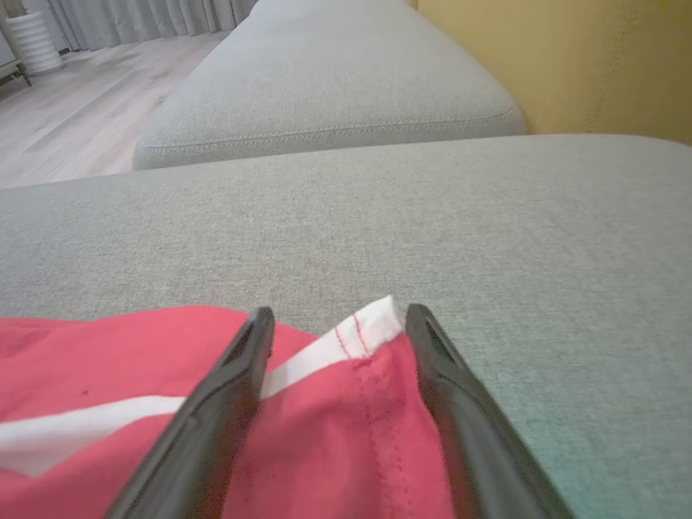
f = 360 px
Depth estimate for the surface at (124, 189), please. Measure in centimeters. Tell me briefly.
The scene depth at the surface at (124, 189) is 28.1cm.
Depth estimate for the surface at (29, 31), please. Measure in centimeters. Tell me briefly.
The scene depth at the surface at (29, 31) is 232.8cm.
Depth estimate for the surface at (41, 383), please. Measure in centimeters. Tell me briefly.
The scene depth at the surface at (41, 383) is 12.4cm.
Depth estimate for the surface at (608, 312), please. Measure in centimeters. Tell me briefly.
The scene depth at the surface at (608, 312) is 16.4cm.
